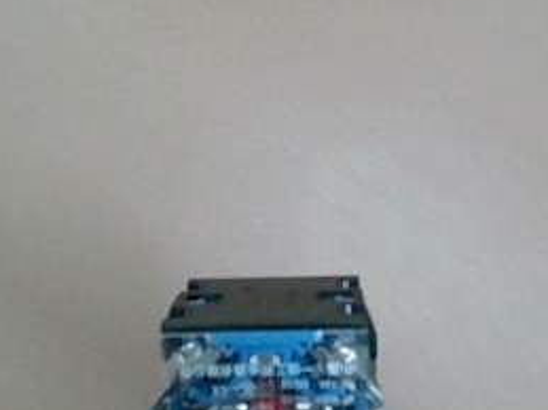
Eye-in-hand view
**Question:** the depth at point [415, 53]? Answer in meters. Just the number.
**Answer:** 0.470

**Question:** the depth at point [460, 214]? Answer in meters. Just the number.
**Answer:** 0.460

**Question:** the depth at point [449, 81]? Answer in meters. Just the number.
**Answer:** 0.468

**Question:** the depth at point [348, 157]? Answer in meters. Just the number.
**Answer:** 0.467

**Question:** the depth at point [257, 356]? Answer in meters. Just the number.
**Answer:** 0.132

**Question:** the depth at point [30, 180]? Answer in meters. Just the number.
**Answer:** 0.476

